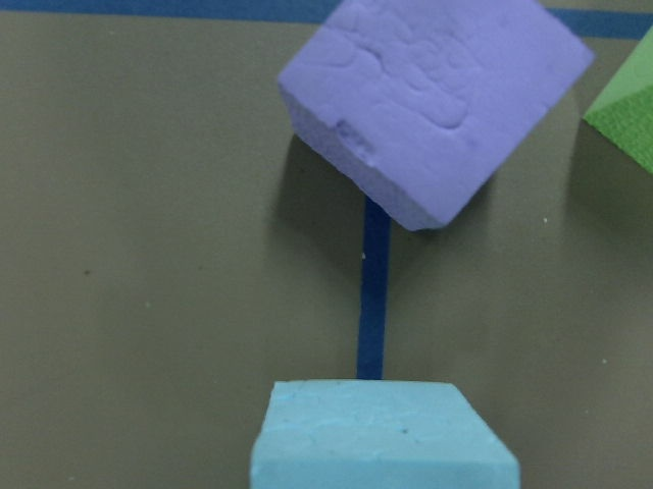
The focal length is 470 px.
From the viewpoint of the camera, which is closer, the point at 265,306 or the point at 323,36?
the point at 323,36

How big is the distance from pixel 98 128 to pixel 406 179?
12.5cm

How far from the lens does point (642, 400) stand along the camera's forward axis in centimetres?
17.9

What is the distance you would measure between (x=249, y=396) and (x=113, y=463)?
5.9 cm

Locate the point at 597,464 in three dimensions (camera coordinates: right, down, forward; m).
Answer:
(0.103, 0.085, 0.179)

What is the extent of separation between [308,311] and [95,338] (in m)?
0.08

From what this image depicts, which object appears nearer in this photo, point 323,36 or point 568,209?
point 323,36

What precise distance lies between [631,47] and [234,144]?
0.509 ft

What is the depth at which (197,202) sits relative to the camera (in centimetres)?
17.9

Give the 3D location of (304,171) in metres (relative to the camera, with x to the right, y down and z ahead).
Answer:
(-0.008, -0.027, 0.179)

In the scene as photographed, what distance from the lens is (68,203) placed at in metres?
0.18

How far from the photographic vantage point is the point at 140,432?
0.593 ft

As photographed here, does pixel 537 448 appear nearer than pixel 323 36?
No

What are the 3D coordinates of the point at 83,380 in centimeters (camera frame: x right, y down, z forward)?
(-9.4, 5.3, 18.1)

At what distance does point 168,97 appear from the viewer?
0.586ft

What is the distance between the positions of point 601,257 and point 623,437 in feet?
0.23

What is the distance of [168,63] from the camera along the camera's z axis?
17.8cm

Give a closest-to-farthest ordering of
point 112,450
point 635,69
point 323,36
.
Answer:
point 323,36 < point 635,69 < point 112,450

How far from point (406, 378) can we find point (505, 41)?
0.394 ft

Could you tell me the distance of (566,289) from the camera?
179 millimetres

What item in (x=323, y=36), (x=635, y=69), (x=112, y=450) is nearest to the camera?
(x=323, y=36)

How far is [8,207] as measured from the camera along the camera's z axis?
0.18 metres

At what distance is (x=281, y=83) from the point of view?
0.395 ft
